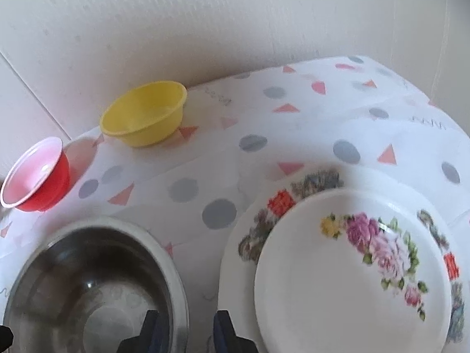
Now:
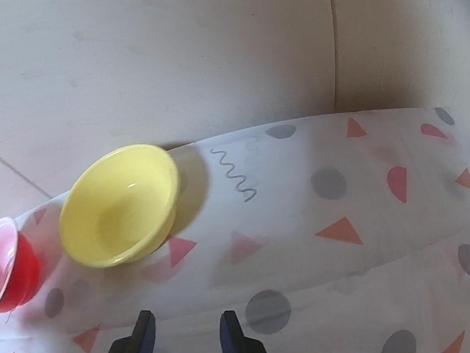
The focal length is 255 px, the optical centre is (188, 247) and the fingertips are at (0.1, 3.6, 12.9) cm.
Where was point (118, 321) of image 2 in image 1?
[149, 175]
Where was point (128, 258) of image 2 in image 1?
[157, 125]
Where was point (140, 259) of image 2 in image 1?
[161, 139]
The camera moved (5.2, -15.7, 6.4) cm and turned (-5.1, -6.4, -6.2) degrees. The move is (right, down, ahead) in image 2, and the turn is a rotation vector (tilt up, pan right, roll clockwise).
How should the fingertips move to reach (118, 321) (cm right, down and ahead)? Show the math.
Match in image 1: (149, 175)
Lens distortion: small
Without the rotation = (149, 175) rotated by (5.1, 6.4, 6.2) degrees = (186, 148)
Disparity in y = 148 − 321 = -173 px
Pixels from centre = 148 − 247 = -99 px
Depth = (focal length × move down − pixels from centre × move ahead) ÷ disparity = (255 × (-15.7) − (-99) × 6.4) ÷ (-173) = (-4003.5 − (-633.6)) ÷ (-173) = -3369.9 ÷ (-173) = 19.5 cm
Right of the camera ≈ -5.7 cm
Down from the camera ≈ 6.0 cm
Offset = (right, down, depth) − fingertips = (-5.7, 6.0, 19.5) − (0.1, 3.6, 12.9) = (-5.8, 2.4, 6.6) cm
Would closing now pinch that exact spot? no
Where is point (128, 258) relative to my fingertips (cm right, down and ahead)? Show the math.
Match in image 1: (157, 125)
Lens distortion: too large to triangulate
Depth ≈ 17.0 cm
Right of the camera = (x − centre x) × depth ÷ focal length = (128 − 188) × 17.0 ÷ 255 = -4.0 cm
Down from the camera = (y − centre y) × depth ÷ focal length = (258 − 247) × 17.0 ÷ 255 = 0.7 cm
Offset = (right, down, depth) − fingertips = (-4.0, 0.7, 17.0) − (0.1, 3.6, 12.9) = (-4.1, -2.9, 4.1) cm
Would closing now pinch that exact spot? no
